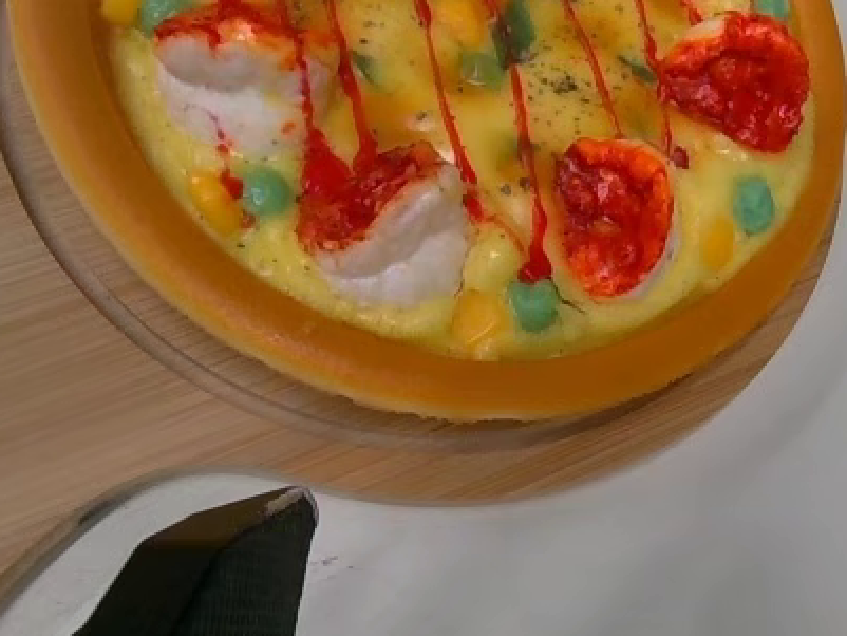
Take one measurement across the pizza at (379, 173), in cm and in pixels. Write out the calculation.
Physical size ≈ 14.8 cm
Opposite edges: (64, 173), (839, 173)
Size in the image = 839 - 64 = 775 px
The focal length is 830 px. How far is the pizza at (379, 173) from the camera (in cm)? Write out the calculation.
Distance from the camera = focal length · physical size / size in the image = 830 · 14.8 / 775 = 15.9 cm
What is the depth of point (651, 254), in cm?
15.0
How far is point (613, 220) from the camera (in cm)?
15.1
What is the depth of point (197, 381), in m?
0.151
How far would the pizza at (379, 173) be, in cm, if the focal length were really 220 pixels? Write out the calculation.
Distance from the camera = focal length · physical size / size in the image = 220 · 14.8 / 775 = 4.2 cm
